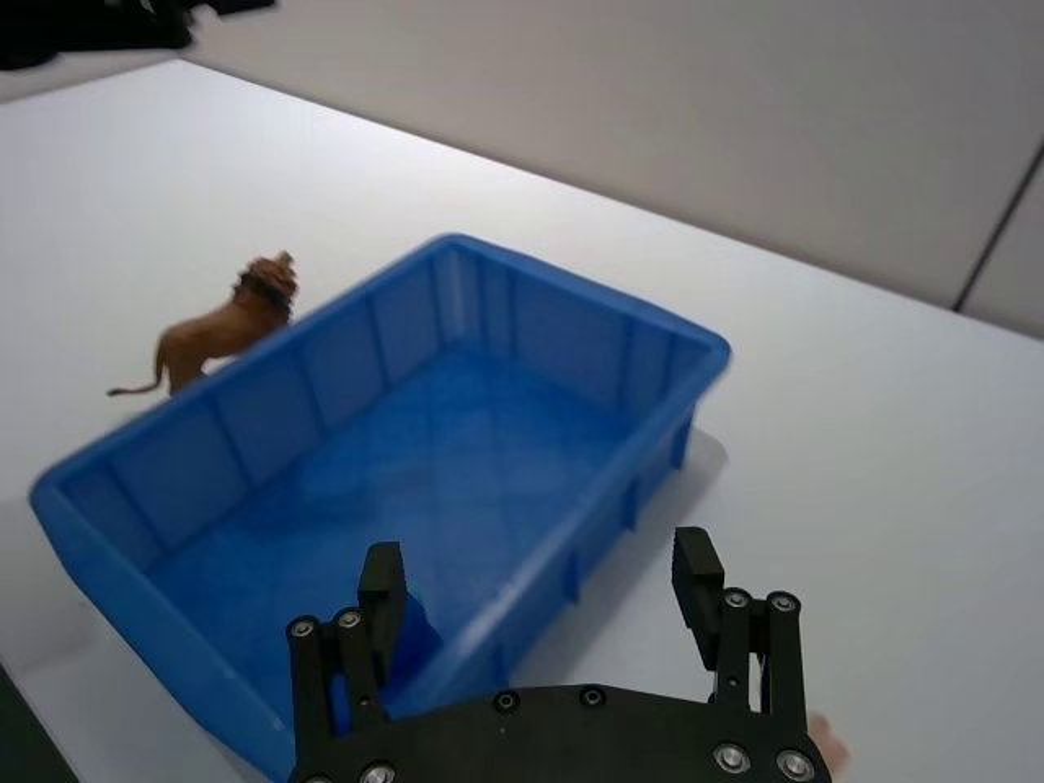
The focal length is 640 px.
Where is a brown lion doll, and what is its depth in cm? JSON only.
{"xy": [212, 338], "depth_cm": 35.2}
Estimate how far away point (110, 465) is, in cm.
25.4
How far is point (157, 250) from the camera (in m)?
0.50
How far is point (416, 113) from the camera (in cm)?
65.2
